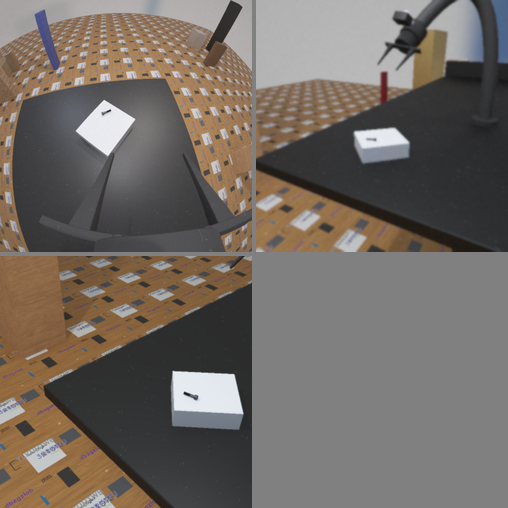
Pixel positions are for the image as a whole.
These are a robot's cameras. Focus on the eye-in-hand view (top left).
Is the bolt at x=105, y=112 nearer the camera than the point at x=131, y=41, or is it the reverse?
The bolt at x=105, y=112, by the look of it.
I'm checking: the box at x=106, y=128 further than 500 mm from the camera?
no
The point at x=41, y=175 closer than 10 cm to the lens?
no
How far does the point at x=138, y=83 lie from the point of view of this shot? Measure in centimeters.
It's about 42.6 cm away.
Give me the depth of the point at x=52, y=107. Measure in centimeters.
Depth: 37.0 cm.
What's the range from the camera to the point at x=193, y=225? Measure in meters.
Around 0.227 m.
